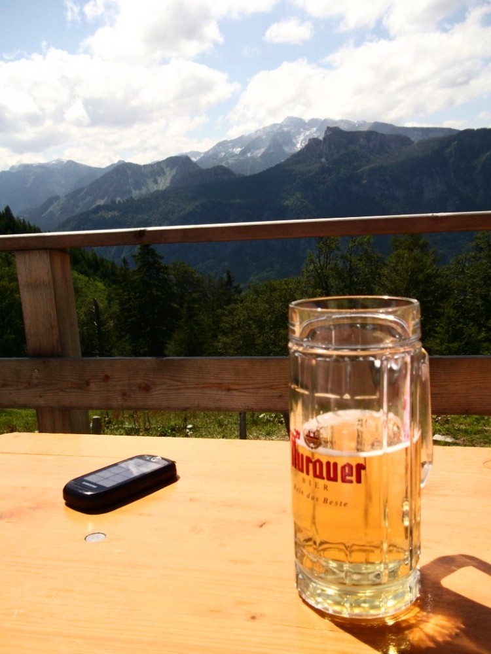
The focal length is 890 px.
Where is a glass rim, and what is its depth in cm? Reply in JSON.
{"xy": [352, 303], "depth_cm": 58.0}
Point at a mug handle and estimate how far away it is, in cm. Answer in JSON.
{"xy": [425, 418], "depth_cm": 54.2}
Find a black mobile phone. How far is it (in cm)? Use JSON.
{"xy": [119, 482], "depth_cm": 72.6}
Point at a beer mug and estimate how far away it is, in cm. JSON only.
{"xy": [359, 453], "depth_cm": 53.0}
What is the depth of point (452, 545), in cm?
61.9
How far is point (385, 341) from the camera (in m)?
0.543
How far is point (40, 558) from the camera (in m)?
0.626
